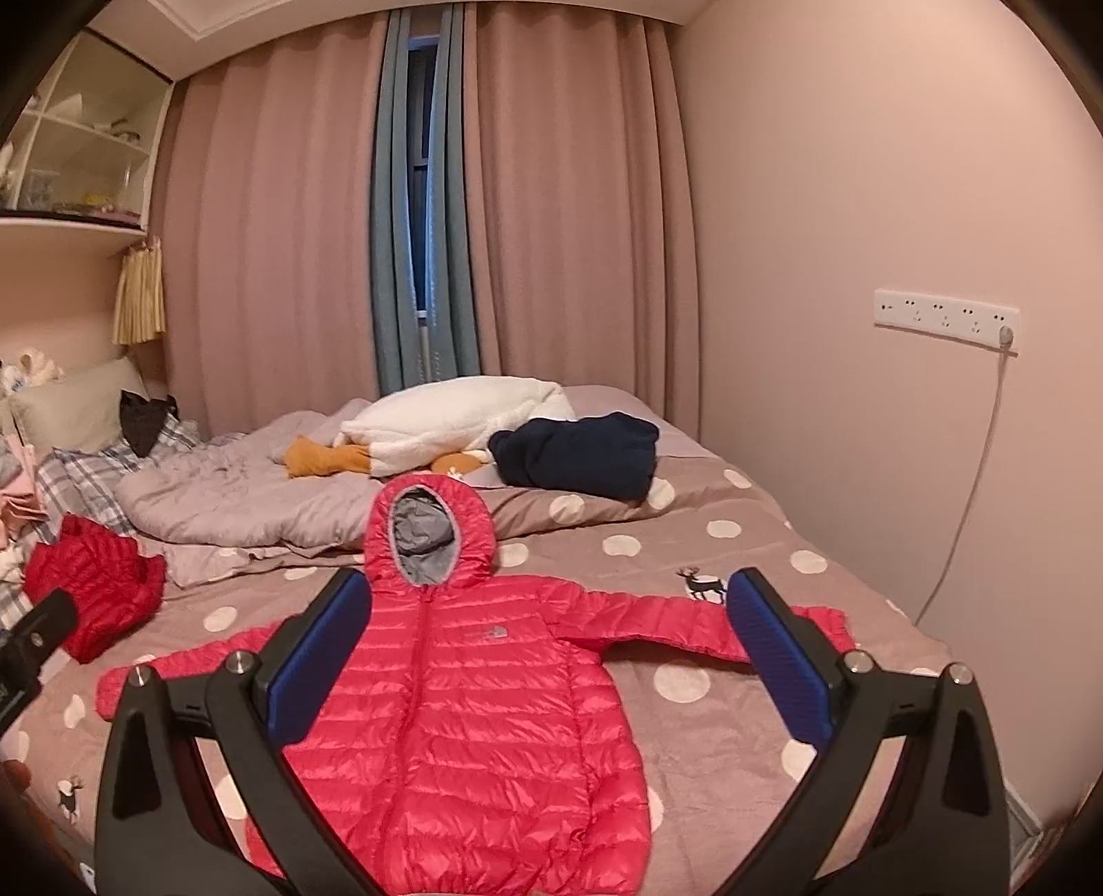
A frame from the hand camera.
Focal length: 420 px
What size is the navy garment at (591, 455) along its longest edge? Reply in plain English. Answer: Around 32.2 cm long.
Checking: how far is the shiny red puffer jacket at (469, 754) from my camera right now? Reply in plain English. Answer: Roughly 30.2 cm from the viewpoint.
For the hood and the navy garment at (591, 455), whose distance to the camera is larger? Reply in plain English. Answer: I'd go with the navy garment.
